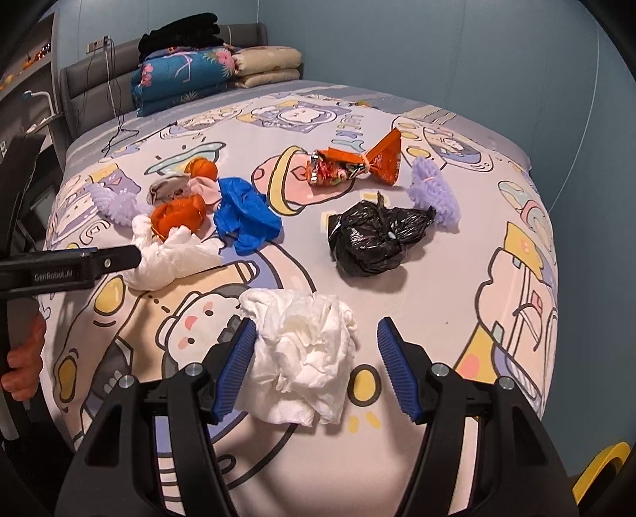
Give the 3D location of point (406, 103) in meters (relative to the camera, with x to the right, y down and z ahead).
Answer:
(0.494, -0.867, 1.099)

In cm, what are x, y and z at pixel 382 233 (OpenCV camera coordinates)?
(5.1, -2.0, 18.7)

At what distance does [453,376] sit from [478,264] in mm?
172

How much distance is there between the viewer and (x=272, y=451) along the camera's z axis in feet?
0.342

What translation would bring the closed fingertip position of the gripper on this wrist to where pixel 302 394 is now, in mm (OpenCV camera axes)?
(-9, 30, -23)

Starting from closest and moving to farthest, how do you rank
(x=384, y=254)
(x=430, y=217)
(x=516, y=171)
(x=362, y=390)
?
1. (x=362, y=390)
2. (x=384, y=254)
3. (x=430, y=217)
4. (x=516, y=171)

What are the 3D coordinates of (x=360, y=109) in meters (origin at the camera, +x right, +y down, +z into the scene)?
(0.125, -0.443, 0.620)

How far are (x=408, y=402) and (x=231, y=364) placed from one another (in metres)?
0.066

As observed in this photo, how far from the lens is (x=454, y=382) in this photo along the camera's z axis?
6.7cm

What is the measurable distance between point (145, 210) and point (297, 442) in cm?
28.7

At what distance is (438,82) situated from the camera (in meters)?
1.062

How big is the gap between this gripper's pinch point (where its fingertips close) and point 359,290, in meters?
0.070

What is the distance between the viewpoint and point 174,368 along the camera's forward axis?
13.5 cm

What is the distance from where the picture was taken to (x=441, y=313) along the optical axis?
0.169m

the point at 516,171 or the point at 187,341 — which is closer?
the point at 187,341

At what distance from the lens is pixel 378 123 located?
1.702ft

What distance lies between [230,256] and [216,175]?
0.556ft

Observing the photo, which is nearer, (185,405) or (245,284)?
(185,405)

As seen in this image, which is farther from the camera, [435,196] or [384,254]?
[435,196]

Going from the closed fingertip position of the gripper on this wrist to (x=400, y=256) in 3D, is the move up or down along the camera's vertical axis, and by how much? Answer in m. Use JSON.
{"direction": "up", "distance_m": 0.038}

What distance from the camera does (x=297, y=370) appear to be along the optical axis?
0.103 meters

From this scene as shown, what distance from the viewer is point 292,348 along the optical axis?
0.107 m

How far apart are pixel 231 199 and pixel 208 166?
5.07 inches

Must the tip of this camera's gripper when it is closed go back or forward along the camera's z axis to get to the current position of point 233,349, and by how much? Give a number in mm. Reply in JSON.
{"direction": "back", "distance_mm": 40}

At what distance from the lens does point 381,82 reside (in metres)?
1.307

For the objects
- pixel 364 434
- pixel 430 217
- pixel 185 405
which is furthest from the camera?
pixel 430 217

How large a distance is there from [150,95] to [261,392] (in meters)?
1.517
